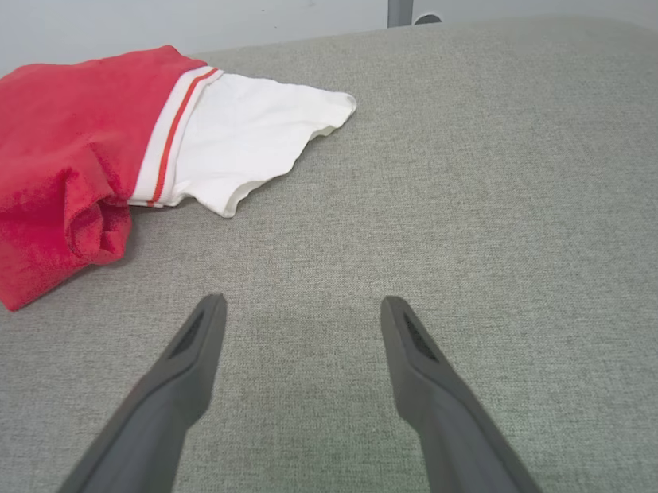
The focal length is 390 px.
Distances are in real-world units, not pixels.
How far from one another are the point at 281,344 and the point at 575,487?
12.5 centimetres

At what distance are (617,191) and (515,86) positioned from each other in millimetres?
104

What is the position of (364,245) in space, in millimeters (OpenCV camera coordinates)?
(18, -1, 207)

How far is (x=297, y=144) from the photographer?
0.237m

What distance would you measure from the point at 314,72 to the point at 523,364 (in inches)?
9.79

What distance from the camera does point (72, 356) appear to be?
0.182 m

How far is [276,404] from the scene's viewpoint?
0.551 feet

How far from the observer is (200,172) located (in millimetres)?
224

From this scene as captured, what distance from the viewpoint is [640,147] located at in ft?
0.802

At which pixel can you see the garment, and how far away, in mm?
(28,159), 191 mm

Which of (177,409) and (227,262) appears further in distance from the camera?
(227,262)

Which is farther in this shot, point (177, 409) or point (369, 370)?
point (369, 370)

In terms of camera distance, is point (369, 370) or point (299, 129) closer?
point (369, 370)

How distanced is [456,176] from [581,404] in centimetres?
12.7

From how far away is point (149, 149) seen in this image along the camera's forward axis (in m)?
0.221

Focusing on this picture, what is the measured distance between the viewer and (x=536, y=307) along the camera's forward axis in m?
0.186

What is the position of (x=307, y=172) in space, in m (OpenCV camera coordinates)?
(-0.013, -0.045, 0.237)

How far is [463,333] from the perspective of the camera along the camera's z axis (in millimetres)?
181
